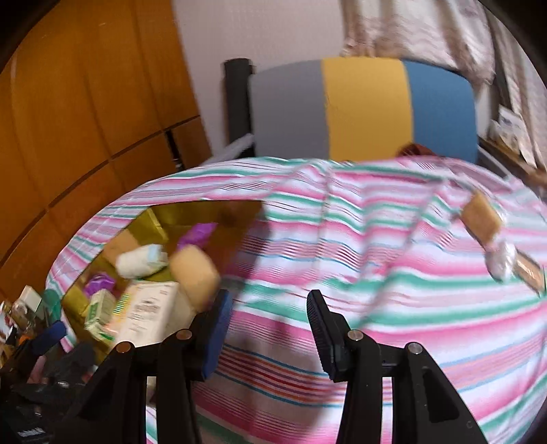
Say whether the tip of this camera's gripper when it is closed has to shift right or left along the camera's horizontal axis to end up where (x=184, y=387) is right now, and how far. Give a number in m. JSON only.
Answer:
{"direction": "left", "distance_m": 0.027}

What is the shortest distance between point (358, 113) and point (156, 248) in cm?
88.2

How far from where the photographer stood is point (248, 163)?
0.501m

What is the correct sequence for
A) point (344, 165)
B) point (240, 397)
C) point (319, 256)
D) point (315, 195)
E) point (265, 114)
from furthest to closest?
point (265, 114)
point (344, 165)
point (315, 195)
point (319, 256)
point (240, 397)

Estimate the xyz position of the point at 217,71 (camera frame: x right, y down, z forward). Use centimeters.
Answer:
(-32.4, -106.7, 99.2)

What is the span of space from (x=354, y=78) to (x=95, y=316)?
1.077 metres

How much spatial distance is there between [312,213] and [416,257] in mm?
170

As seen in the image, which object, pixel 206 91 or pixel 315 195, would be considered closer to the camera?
pixel 315 195

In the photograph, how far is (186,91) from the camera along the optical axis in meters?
1.049

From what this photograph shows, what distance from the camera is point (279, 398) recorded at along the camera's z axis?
134 millimetres

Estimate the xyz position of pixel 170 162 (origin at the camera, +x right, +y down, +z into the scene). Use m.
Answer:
(-0.572, -0.447, 1.071)

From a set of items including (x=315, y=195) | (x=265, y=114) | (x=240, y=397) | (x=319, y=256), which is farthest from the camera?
(x=265, y=114)

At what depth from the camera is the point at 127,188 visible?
2.727 ft

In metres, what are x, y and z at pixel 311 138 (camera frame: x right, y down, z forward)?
(0.193, -0.452, 0.853)

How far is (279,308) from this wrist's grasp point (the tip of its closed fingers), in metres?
0.075

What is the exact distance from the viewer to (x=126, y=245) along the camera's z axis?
0.990 feet

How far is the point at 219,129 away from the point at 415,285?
1467 mm

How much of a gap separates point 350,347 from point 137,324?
6.87 inches

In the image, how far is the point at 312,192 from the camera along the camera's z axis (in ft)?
1.182

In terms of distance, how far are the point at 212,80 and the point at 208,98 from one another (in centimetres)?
13.5

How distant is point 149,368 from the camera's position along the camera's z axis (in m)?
0.061

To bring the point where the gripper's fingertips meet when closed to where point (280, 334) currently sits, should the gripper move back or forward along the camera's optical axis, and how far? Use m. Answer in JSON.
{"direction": "forward", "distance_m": 0.048}

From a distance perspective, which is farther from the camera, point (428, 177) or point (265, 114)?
point (265, 114)

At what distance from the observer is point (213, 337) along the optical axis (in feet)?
0.256

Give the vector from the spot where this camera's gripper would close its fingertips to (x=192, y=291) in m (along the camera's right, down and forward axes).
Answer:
(-0.071, 0.012, 0.051)

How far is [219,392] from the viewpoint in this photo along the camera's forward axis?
0.475ft
